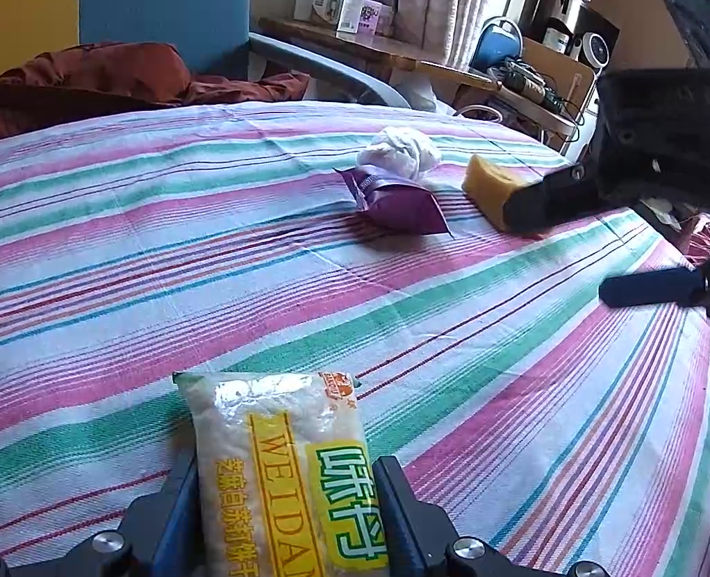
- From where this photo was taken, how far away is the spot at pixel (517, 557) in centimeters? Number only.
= 11
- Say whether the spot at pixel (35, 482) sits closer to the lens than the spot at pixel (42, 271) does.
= yes
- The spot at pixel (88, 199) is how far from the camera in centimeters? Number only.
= 20
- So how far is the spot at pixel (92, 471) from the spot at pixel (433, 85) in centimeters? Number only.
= 127
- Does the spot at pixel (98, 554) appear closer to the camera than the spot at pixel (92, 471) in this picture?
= yes
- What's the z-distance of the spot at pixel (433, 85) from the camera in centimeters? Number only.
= 114
